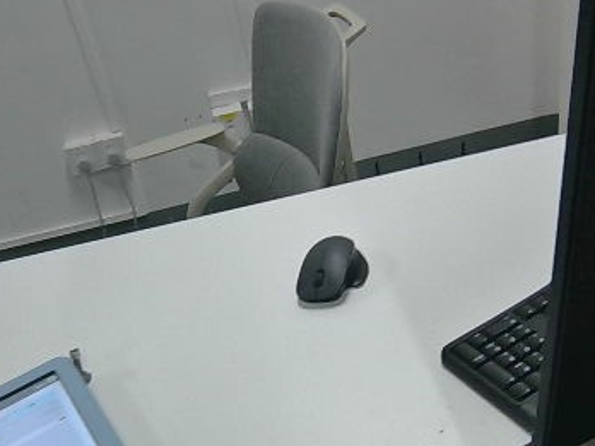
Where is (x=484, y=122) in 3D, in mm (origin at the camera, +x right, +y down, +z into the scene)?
(581, -311, 2484)

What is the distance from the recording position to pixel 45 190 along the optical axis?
2.371 m

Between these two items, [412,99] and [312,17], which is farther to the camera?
[412,99]

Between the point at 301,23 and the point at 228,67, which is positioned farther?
the point at 228,67

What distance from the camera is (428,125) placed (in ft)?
8.081

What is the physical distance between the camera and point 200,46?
7.320 feet

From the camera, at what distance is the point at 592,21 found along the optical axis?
32.2 cm

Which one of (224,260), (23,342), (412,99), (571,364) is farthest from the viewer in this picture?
(412,99)

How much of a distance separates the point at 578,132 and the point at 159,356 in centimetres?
59.7

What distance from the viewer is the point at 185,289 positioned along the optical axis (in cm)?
94.4

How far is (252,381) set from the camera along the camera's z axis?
78.9 centimetres

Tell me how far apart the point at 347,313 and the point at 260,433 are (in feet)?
0.598

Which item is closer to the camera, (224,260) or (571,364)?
(571,364)

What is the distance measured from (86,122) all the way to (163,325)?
1514mm

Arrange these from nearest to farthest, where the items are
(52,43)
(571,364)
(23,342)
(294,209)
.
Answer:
(571,364), (23,342), (294,209), (52,43)

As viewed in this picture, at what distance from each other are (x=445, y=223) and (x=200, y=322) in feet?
1.048

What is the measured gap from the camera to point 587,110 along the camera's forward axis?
0.344 m

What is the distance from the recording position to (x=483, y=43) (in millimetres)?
2352

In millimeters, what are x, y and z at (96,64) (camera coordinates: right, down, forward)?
(-546, -430, 2208)

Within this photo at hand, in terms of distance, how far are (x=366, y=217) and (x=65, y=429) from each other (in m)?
0.456

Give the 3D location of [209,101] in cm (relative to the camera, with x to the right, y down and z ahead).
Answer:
(-25.2, -34.6, 231.4)

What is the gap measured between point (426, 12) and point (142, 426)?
1789 mm

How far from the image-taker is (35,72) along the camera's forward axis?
2.192 meters
